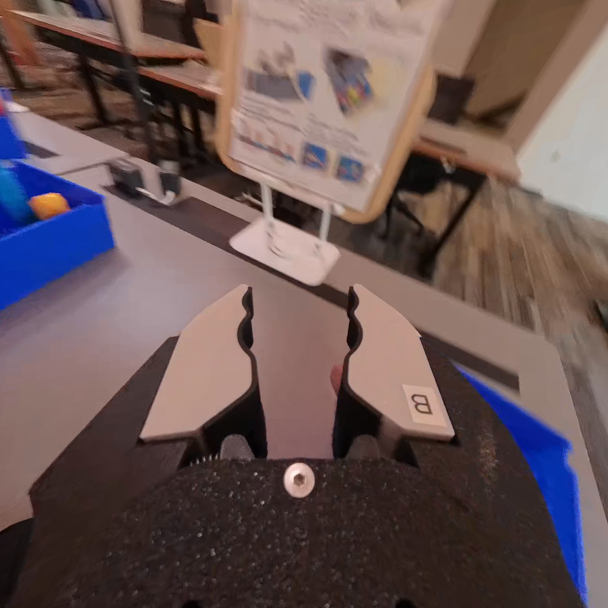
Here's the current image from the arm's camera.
1. Taking depth into account, what's the distance between the spot at pixel column 97, row 342 and the blue bin @ column 49, row 243?
A: 460mm
B: 177mm
C: 109mm
D: 285mm
B
2. Please report the distance between the lens and the blue bin @ column 49, row 243.
A: 396mm
B: 201mm
A
3. Work out how far the spot at pixel column 3, row 113 is from the camera's viewpoint.
A: 374mm
B: 232mm
C: 602mm
D: 970mm
C
4. depth from camera for the spot at pixel column 450, row 321
A: 544mm
B: 335mm
C: 884mm
A
